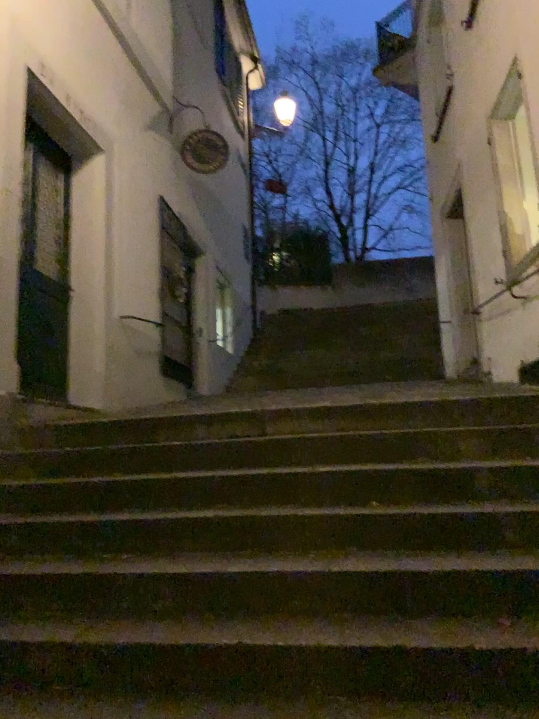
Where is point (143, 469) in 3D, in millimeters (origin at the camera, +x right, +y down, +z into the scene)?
(-649, 608, 3102)

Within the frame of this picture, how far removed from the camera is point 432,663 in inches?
71.3

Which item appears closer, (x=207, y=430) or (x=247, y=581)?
(x=247, y=581)

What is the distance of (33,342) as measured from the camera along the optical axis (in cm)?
474

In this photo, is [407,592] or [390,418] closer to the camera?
[407,592]

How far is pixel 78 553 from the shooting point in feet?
8.25

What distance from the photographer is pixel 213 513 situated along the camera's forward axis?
2738mm

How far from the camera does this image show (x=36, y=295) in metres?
4.79

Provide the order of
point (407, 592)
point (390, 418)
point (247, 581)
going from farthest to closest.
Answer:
point (390, 418)
point (247, 581)
point (407, 592)

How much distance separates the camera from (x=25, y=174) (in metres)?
4.58

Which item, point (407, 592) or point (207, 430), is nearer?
point (407, 592)

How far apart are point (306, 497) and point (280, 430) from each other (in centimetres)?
64

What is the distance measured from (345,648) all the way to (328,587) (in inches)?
12.8

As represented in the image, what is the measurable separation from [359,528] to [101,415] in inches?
76.1

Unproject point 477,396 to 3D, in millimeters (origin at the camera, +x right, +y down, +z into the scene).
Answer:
(1158, 245, 3316)

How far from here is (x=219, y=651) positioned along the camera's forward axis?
1964 millimetres

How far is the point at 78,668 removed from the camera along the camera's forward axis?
78.7 inches

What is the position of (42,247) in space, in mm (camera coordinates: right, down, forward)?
(-1846, -853, 4883)

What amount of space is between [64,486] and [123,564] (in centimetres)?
82

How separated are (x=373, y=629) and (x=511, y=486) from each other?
105 centimetres

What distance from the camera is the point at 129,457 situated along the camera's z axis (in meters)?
3.22

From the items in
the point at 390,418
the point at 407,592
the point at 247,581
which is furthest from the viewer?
the point at 390,418

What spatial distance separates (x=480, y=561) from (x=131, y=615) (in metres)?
1.27
